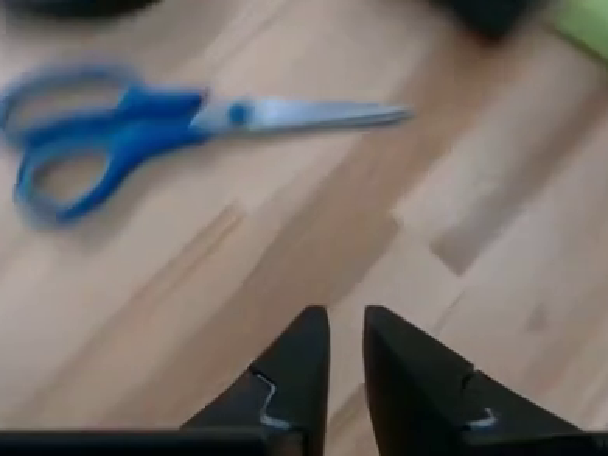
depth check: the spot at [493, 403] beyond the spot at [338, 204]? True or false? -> False.
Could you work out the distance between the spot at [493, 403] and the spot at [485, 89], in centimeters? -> ~21.5 centimetres
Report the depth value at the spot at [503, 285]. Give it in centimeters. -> 22.7 centimetres or so.
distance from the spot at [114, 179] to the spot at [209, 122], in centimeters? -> Somewhere around 5.2 centimetres.
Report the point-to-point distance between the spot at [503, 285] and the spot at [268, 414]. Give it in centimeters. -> roughly 19.1 centimetres
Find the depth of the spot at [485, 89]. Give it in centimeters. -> It's roughly 24.8 centimetres from the lens.
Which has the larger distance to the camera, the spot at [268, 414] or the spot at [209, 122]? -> It would be the spot at [209, 122].
